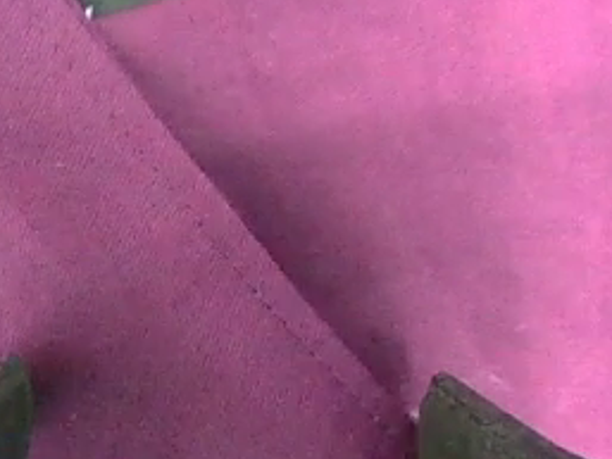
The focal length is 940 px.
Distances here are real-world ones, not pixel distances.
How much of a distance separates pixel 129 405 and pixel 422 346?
5.1 cm

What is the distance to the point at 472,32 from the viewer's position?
0.140 metres

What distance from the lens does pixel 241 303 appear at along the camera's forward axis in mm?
153

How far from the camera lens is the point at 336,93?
144 mm

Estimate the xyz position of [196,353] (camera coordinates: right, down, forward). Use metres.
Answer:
(-0.018, 0.021, 0.154)

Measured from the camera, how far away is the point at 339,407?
0.157 meters

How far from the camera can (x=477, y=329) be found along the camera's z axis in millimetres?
157

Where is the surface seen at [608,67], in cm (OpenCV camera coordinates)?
(4.4, -2.3, 14.0)

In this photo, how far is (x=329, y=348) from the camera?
15.6cm

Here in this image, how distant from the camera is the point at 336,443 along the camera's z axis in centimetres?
15.8

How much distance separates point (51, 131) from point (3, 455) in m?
0.051

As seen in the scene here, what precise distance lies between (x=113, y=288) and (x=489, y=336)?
6.3 centimetres

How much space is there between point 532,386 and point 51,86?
9.3 centimetres

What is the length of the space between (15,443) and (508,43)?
9.4 centimetres

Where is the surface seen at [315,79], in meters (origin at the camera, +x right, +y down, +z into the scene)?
(0.001, -0.023, 0.143)

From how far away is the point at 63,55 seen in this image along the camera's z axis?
0.143m

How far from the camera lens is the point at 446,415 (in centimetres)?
13.0
